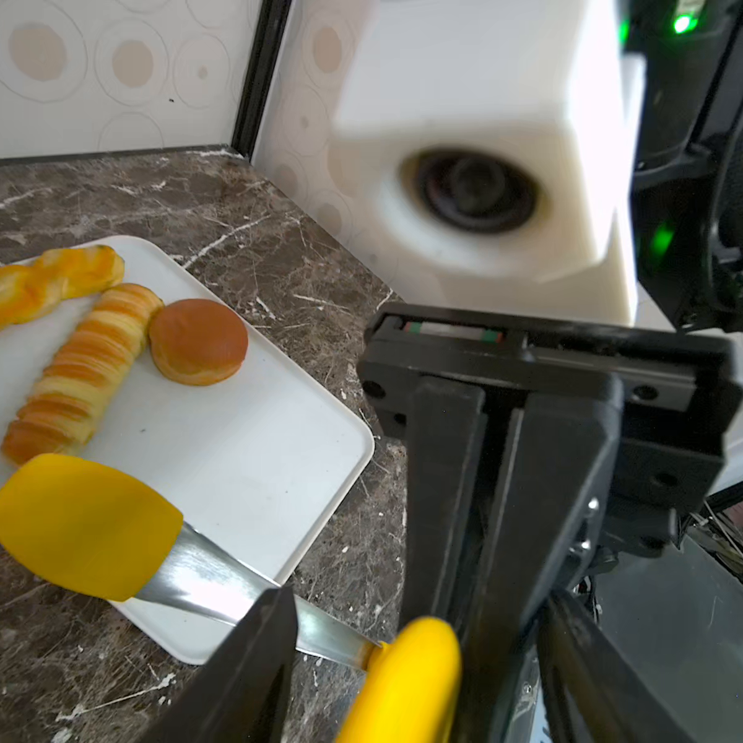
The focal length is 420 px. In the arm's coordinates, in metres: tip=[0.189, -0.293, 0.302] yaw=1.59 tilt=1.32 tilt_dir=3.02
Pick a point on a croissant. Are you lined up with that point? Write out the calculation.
Croissant: at (54, 424)
Going straight down, the gripper lands at: (415, 605)
Error right in the image ≈ -0.175 m
Error up in the image ≈ 0.170 m
Image right, in the arm's axes = (cos(yaw), sin(yaw)) = (cos(1.59), sin(1.59)) = (-0.019, 1.000)
Image up, in the arm's axes = (-sin(yaw), cos(yaw)) = (-1.000, -0.019)
Move = error right × image right + error up × image up = -0.175 × (-0.019, 1.000) + 0.170 × (-1.000, -0.019) = (-0.167, -0.178) m
Target = tip + move = (0.189, -0.293) + (-0.167, -0.178) = (0.022, -0.471) m
Length of the move = √((-0.167)² + (-0.178)²) = 0.244 m
Lined up (within 0.02 m)? 0.244 ≥ 0.02, so no
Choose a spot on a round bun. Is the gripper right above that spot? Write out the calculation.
Round bun: at (199, 331)
Going straight down, the gripper lands at: (415, 605)
Error right in the image ≈ -0.116 m
Error up in the image ≈ 0.298 m
Image right, in the arm's axes = (cos(yaw), sin(yaw)) = (cos(1.59), sin(1.59)) = (-0.019, 1.000)
Image up, in the arm's axes = (-sin(yaw), cos(yaw)) = (-1.000, -0.019)
Move = error right × image right + error up × image up = -0.116 × (-0.019, 1.000) + 0.298 × (-1.000, -0.019) = (-0.296, -0.122) m
Target = tip + move = (0.189, -0.293) + (-0.296, -0.122) = (-0.107, -0.415) m
Length of the move = √((-0.296)² + (-0.122)²) = 0.320 m
Lined up (within 0.02 m)? 0.320 ≥ 0.02, so no
